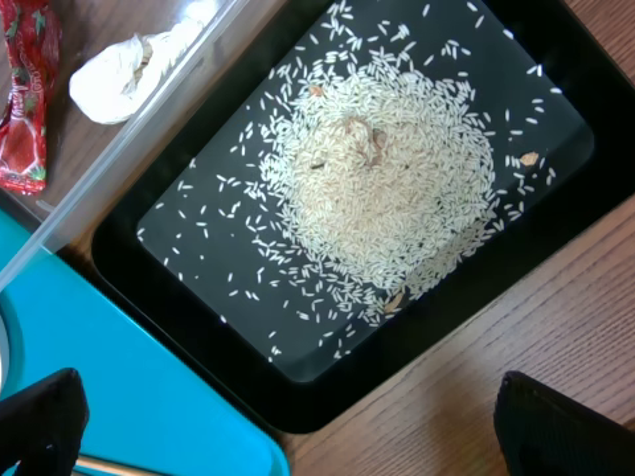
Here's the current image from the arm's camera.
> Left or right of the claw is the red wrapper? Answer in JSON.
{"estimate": "left"}
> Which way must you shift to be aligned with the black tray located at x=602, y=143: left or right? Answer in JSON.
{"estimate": "right"}
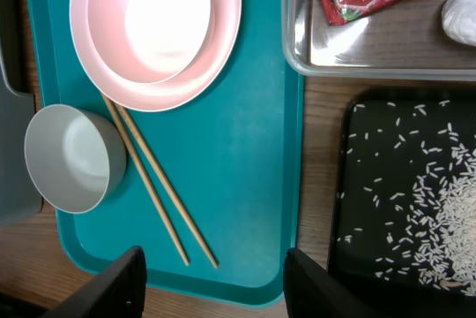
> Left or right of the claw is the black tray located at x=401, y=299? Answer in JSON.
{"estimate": "right"}
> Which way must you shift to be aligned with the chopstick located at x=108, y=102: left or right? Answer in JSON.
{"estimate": "left"}
